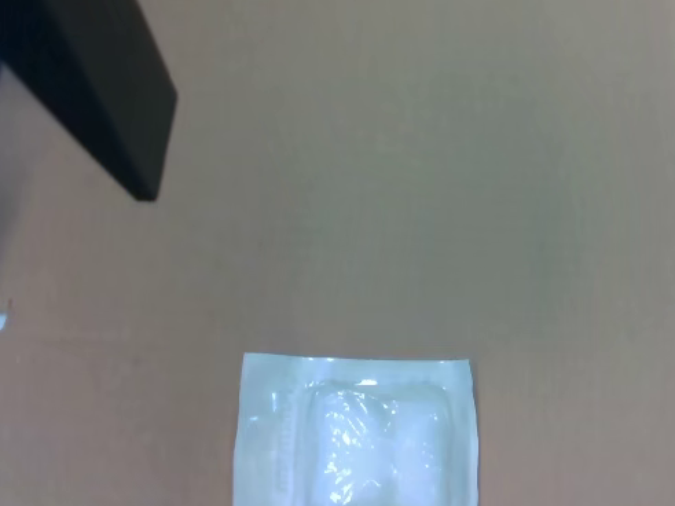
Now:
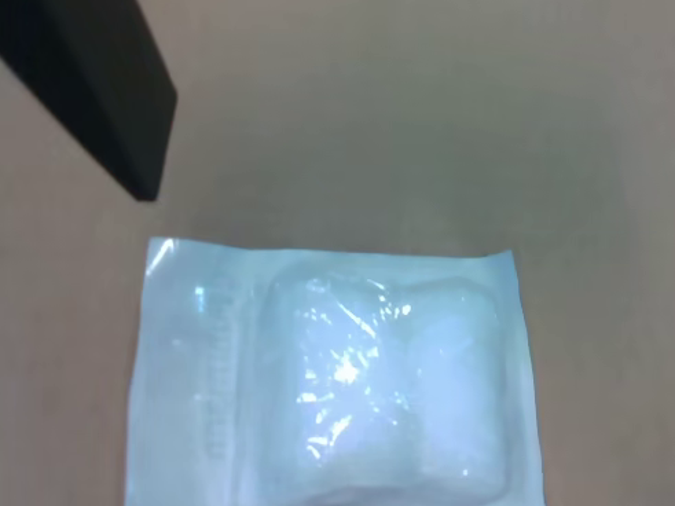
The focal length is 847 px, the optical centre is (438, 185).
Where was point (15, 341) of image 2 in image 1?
[166, 410]
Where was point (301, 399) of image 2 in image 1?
[327, 470]
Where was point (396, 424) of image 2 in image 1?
[380, 486]
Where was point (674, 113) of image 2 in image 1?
[596, 254]
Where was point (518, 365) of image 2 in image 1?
[469, 437]
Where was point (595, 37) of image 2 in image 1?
[548, 193]
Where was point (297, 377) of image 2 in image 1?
[326, 456]
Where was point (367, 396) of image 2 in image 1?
[364, 470]
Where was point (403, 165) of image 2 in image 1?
[406, 293]
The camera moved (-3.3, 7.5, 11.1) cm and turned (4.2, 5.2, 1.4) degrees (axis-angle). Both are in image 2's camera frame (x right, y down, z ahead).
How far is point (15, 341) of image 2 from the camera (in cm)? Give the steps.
Same point in image 1: (166, 410)
Lens distortion: small
With the camera's turn undone = (166, 410) rotated by (-4.2, -5.2, -1.4) degrees = (78, 495)
Disparity in y = 495 - 341 = 154 px
Pixels from centre = 495 - 185 = 310 px
Depth = (focal length × move down - pixels from centre × move ahead) / disparity = (847 × 7.5 - 310 × 11.1) / 154 = (6352.5 - 3441) / 154 = 2911.5 / 154 = 18.9 cm
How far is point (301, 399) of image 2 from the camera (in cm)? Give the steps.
Same point in image 1: (327, 470)
Lens distortion: small
With the camera's turn undone = (327, 470) rotated by (-4.2, -5.2, -1.4) degrees = (251, 550)
Disparity in y = 550 - 399 = 151 px
Pixels from centre = 550 - 185 = 365 px
Depth = (focal length × move down - pixels from centre × move ahead) / disparity = (847 × 7.5 - 365 × 11.1) / 151 = (6352.5 - 4051.5) / 151 = 2301 / 151 = 15.2 cm
